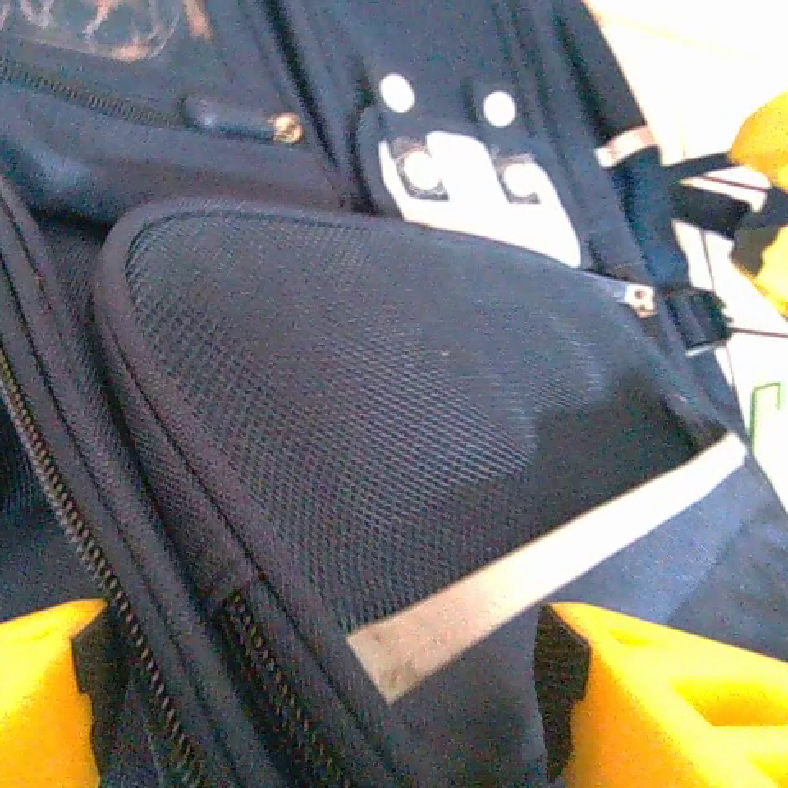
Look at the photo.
how far r the fingers from the bag at (330,434)
I need it in cm. Answer in JSON.
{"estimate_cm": 4.0}
Along the gripper frame's vertical axis, how far is the zipper at (184,759) from where the gripper points, in cm? Answer in JSON. Positive means down.
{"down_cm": 0.3}
Give the lateral move that would center the gripper on the zipper at (184,759). I need it in cm. Answer in JSON. Count right as positive.
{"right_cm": -1.8}
